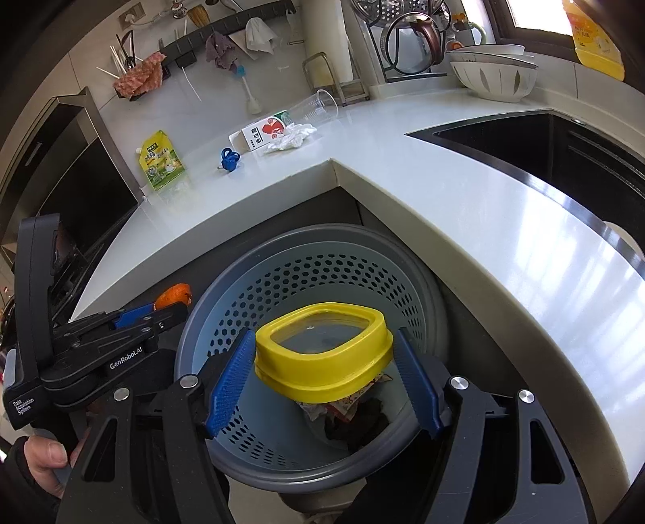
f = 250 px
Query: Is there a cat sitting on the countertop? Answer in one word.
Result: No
Query: How far into the scene is the yellow-rimmed lid near (322, 359), counting from the camera?
Result: ~9.9cm
Query: Distance from the spot at (301, 70) to the yellow-rimmed lid near (322, 359)?
Result: ~84.8cm
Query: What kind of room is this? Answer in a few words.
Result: A home kitchen
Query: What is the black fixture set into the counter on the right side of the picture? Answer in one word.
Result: Sink
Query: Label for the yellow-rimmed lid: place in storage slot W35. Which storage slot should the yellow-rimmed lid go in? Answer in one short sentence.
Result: It should go in storage slot W35.
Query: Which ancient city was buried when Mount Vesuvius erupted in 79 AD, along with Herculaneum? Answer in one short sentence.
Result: The city of Pompeii was buried by the eruption.
